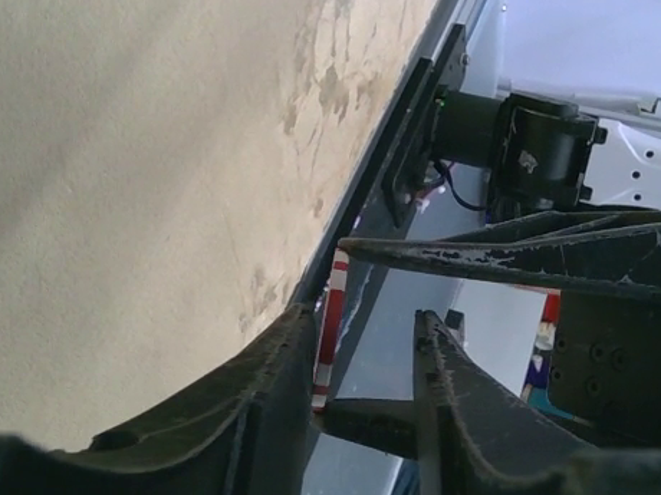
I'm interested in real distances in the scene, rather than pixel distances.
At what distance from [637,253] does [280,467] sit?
8.6 centimetres

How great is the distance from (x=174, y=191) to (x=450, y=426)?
190mm

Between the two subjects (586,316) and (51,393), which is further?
(51,393)

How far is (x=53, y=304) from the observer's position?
0.207 metres

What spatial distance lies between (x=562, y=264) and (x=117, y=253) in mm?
157

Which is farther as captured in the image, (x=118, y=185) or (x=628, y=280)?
(x=118, y=185)

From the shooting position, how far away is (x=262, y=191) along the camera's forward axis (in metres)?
0.316

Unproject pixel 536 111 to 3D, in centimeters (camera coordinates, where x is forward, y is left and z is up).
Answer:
(47.8, -16.6, 11.0)

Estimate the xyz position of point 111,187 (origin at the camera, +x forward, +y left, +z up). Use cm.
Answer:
(21.6, 7.3, 2.1)

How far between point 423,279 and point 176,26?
51.5cm

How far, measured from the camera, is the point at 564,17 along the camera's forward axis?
732 mm

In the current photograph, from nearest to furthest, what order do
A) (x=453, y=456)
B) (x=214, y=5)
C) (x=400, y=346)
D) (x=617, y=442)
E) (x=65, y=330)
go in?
(x=453, y=456) < (x=617, y=442) < (x=65, y=330) < (x=214, y=5) < (x=400, y=346)

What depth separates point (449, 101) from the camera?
526mm

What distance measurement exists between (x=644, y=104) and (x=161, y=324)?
0.739m

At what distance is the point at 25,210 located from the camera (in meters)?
0.185

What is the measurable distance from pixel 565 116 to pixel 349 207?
0.620ft

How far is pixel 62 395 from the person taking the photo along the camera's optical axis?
223mm

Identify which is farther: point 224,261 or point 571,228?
point 224,261

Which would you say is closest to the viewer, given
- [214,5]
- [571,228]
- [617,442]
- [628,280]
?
[628,280]

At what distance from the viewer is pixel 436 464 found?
71 millimetres

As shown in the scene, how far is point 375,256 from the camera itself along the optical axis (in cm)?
14.7

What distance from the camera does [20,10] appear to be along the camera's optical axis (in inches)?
6.50

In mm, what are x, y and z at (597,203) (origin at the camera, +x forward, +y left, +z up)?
(483, -218, 36)
